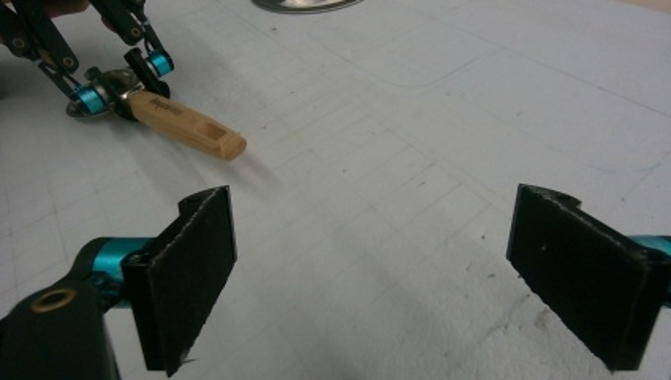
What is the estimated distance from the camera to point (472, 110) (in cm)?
22.6

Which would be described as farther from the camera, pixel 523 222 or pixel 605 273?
pixel 523 222

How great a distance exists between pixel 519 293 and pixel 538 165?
0.08 metres

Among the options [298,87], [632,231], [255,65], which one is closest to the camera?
[632,231]

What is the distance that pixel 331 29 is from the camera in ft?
1.03

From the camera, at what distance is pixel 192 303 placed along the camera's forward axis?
73 mm

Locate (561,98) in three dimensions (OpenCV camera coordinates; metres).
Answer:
(0.149, -0.060, 0.225)

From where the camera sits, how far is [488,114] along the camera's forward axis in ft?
0.73

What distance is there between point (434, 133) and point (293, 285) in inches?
4.97

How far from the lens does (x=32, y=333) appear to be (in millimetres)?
51

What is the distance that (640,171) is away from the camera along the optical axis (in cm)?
18.2

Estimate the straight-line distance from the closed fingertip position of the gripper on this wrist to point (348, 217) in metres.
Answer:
0.07

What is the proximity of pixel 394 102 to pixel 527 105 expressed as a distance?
0.283 feet

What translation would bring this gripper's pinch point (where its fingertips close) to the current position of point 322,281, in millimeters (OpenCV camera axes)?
(-15, 36, 48)

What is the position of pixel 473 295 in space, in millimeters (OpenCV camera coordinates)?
(60, 46, 149)

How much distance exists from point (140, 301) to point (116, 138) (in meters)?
0.22

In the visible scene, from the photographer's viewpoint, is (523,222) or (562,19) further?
(562,19)

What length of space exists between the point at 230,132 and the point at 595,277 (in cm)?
16.8

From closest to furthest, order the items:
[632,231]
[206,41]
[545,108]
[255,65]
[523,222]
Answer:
[523,222] → [632,231] → [545,108] → [255,65] → [206,41]

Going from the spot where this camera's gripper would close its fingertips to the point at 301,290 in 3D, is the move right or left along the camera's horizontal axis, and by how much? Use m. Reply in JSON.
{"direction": "left", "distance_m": 0.024}

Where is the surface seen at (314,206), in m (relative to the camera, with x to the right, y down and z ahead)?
(-0.011, 0.009, 0.188)

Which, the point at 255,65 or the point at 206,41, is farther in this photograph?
the point at 206,41

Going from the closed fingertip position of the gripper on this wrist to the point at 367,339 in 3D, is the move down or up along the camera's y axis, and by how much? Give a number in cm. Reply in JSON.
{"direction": "down", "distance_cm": 5.6}

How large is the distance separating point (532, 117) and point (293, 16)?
24.0cm

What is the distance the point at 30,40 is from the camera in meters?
0.20

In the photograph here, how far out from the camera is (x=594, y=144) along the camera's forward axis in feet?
0.65

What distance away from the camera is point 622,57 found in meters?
0.25
